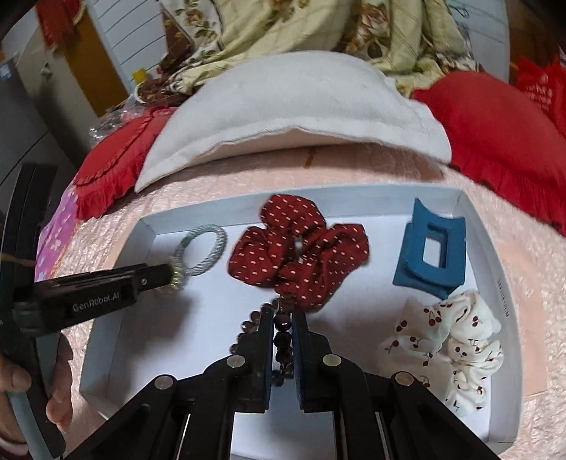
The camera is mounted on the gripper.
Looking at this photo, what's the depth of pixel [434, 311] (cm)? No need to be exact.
In this image, the depth of pixel [434, 311] is roughly 10 centimetres.
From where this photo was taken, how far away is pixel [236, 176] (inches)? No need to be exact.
From the lens, pixel [236, 176] is about 11 inches away.
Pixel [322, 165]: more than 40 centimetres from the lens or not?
No.
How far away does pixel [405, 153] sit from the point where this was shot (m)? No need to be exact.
Pixel [405, 153] appears at a camera distance of 0.25 metres.
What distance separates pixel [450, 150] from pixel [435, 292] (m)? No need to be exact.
Pixel [435, 292] lies at a distance from pixel [450, 150] of about 0.14 metres.
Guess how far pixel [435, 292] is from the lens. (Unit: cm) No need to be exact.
Seen from the camera, pixel [435, 292] lies at a depth of 14 centimetres.
